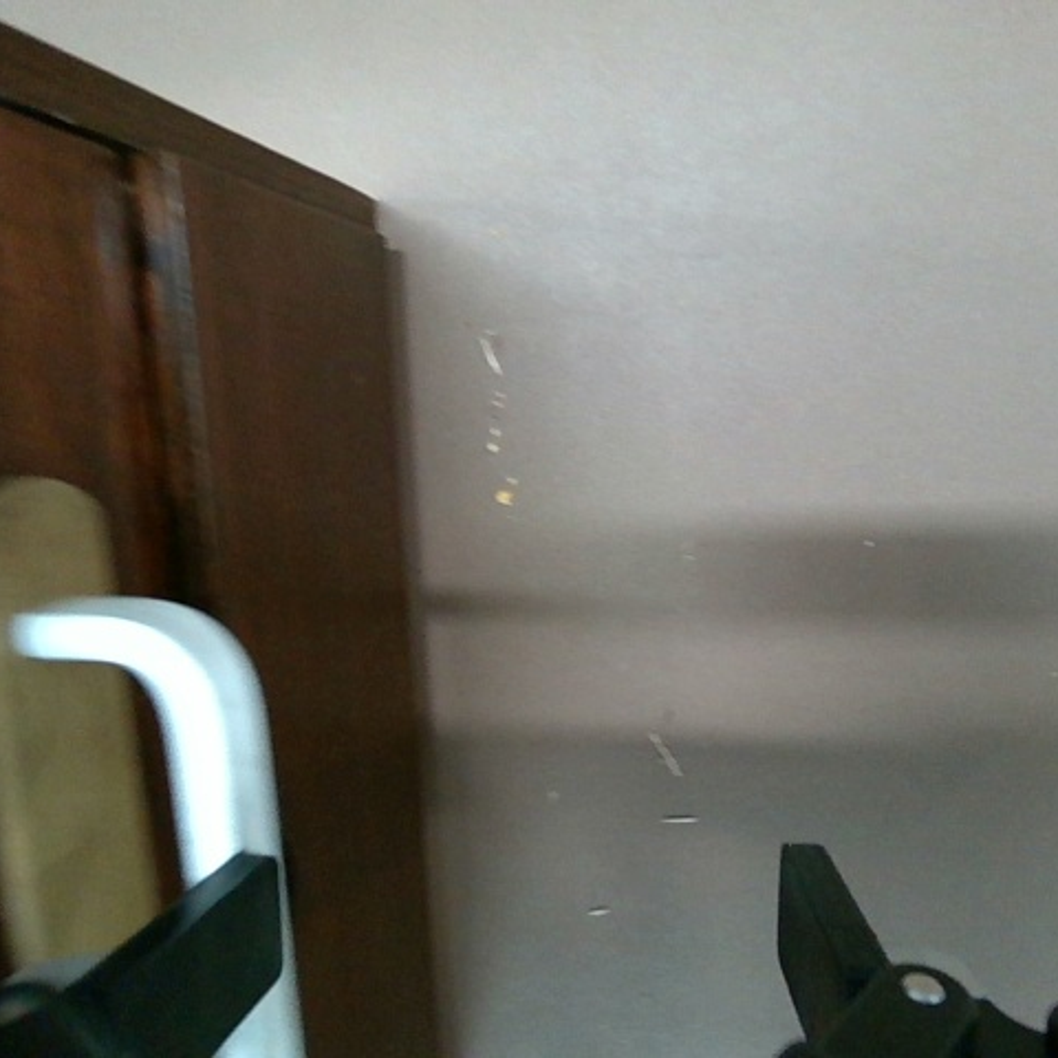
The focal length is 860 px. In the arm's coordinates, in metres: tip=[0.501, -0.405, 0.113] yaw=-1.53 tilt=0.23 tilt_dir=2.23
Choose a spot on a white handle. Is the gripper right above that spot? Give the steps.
White handle: pixel (201, 728)
Going straight down, the gripper lands at: (621, 649)
Gap right in the picture ≈ -0.044 m
Gap up in the picture ≈ 0.040 m, after correcting for the viewing angle (in raw pixels, the point is below the landing spot)
Picture right, in the arm's axes = (cos(yaw), sin(yaw)) = (cos(-1.53), sin(-1.53)) = (0.041, -0.999)
Picture up, in the arm's axes = (-sin(yaw), cos(yaw)) = (0.999, 0.041)
Move = gap right × picture right + gap up × picture up = -0.044 × (0.041, -0.999) + 0.040 × (0.999, 0.041) = (0.038, 0.046) m
New position = tip + move = (0.501, -0.405) + (0.038, 0.046) = (0.539, -0.359) m
Distance to move = √(0.038² + 0.046²) = 0.060 m
Lined up (within 0.02 m)? 0.060 ≥ 0.02, so no
